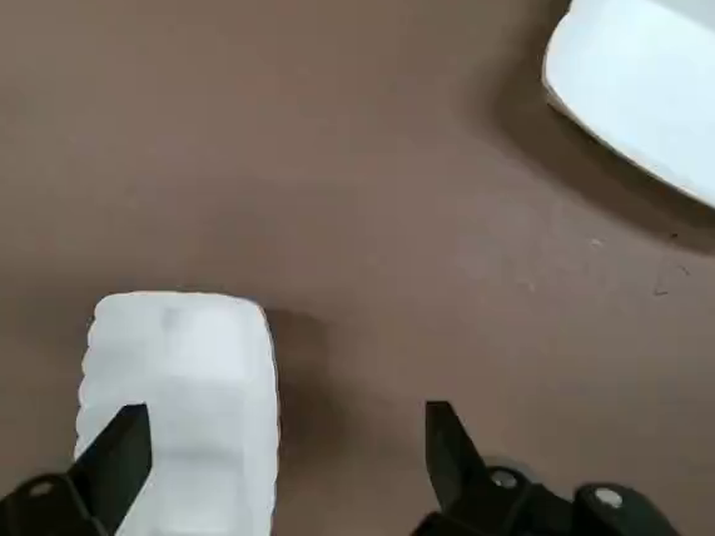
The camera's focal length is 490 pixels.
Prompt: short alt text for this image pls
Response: Black gripper over white dishes on brown surface

Prompt: For the hand to aim right at the point at 649,60, up or down according to its camera? Tell me briefly.
Response: Camera frame says up.

Prompt: In the direction the gripper is pointing, how far off is the point at 649,60? Tell me briefly.
Response: Approximately 0.097 m.

Prompt: Relative to the hand, does the point at 649,60 fall on the left or right? Tell me briefly.
Response: Pretty sure it's right.

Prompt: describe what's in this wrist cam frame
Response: A plain brown surface seen from above, with a white scalloped-edge dish or tray at lower left and part of another white dish-like item cut off at the top right. Two black gripper fingers with visible screws come in from the bottom edge, the left one overlapping the scalloped item. There are a few tiny dark specks on the surface at the right.

